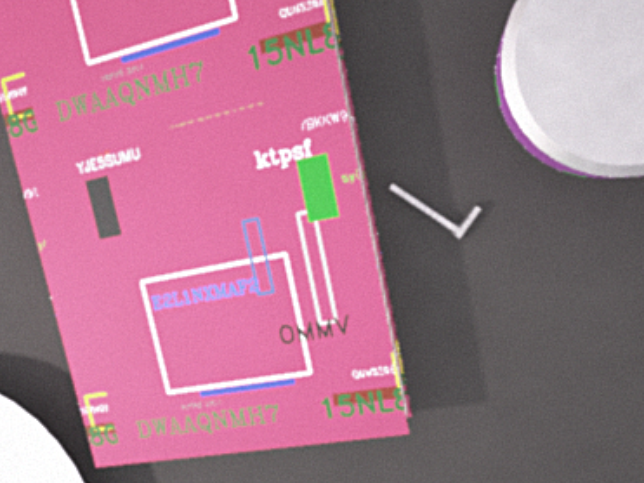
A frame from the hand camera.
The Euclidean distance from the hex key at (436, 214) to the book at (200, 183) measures 102 millimetres.
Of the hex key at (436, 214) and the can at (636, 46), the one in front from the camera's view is the can.
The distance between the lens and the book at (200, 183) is 258 millimetres.
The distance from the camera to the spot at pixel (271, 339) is 258 millimetres.
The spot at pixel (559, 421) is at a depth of 256 millimetres.
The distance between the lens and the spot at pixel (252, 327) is 259 millimetres.
